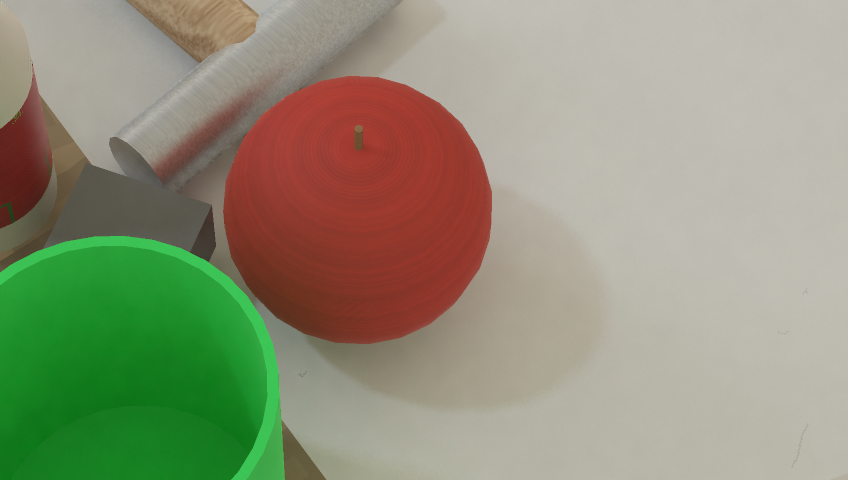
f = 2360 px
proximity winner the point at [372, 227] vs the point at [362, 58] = point at [372, 227]
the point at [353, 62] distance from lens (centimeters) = 79.1
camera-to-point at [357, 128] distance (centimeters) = 67.8
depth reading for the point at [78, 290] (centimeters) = 65.3
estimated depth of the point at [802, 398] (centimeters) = 73.6
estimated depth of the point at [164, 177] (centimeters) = 74.4
